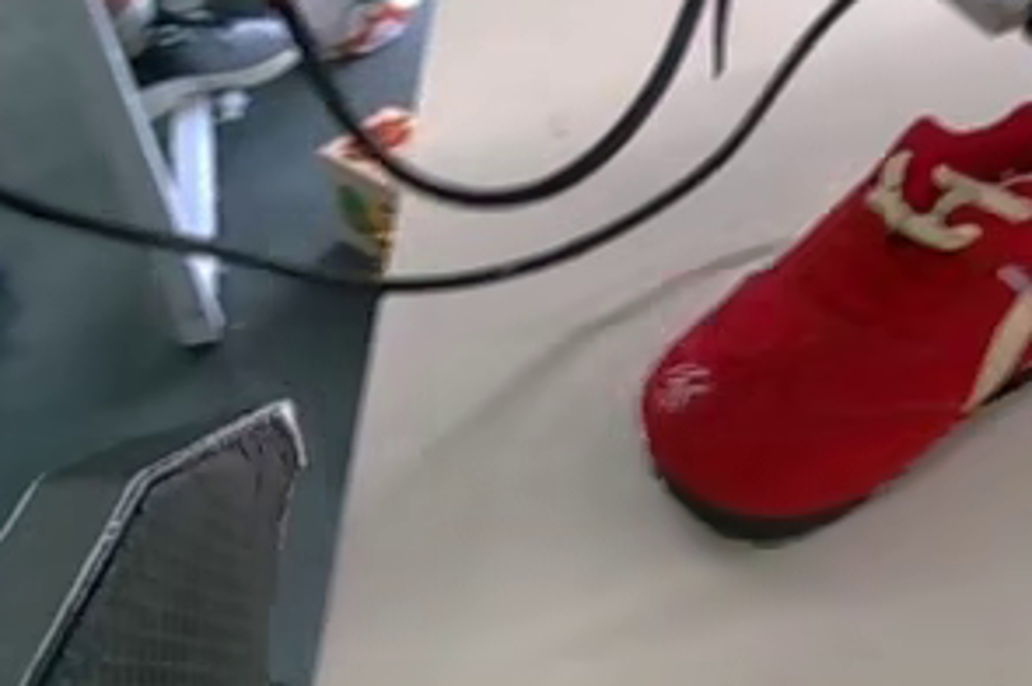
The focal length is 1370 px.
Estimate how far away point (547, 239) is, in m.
0.451
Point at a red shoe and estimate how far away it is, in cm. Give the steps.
Pixel: (907, 313)
Edges: (816, 220), (982, 401)
Size in pixels = √((982 - 816)² + (401 - 220)²) = 246 px
Physical size ≈ 7.0 cm
Distance = focal length × physical size / size in pixels = 1370 × 7.0 / 246 = 39.0 cm
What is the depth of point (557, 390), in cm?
40.6
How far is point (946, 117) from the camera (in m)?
0.475
